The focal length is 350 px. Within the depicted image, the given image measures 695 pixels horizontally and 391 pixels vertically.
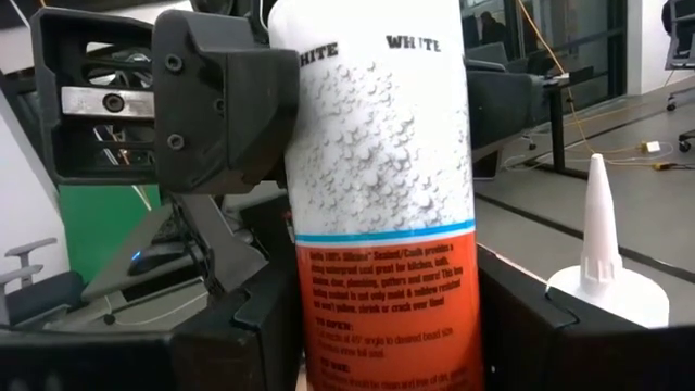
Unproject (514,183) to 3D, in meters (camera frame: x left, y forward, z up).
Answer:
(-1.417, 3.061, 0.105)

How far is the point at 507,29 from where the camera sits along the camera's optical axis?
345.1cm

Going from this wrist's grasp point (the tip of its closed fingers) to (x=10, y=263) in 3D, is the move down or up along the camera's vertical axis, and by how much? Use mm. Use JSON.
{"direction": "down", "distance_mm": 446}

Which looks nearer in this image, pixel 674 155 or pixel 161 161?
pixel 161 161

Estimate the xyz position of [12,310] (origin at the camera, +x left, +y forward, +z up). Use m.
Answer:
(1.958, 1.991, -0.662)

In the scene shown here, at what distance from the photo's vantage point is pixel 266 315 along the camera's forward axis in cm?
6.2

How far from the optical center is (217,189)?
0.330ft

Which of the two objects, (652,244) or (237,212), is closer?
(237,212)

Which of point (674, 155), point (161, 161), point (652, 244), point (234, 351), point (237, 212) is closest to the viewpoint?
point (234, 351)

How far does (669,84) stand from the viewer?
154.96 inches

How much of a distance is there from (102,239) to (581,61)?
5040 mm

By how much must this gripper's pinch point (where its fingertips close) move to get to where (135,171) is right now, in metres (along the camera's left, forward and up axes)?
(0.082, 0.004, 0.026)

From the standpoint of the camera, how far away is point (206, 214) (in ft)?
1.428

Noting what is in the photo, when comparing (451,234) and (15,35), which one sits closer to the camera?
(451,234)

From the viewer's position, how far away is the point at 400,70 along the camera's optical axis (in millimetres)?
68

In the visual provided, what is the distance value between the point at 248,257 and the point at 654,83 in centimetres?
508.0

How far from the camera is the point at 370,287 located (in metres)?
0.069

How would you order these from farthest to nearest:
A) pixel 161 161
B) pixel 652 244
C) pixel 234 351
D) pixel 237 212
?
pixel 652 244, pixel 237 212, pixel 161 161, pixel 234 351

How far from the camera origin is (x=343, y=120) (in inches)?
2.69

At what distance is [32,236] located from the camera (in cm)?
249.9

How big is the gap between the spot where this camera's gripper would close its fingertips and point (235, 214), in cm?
67.2

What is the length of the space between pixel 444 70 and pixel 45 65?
0.375 feet

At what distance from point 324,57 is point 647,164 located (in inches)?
138.42

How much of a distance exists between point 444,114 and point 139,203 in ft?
10.262

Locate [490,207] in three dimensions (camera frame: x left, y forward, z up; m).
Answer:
(-1.075, 2.730, -0.102)

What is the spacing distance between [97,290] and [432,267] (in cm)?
86.9

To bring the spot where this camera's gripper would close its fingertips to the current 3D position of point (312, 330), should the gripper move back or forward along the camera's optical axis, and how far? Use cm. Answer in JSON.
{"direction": "back", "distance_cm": 3.2}
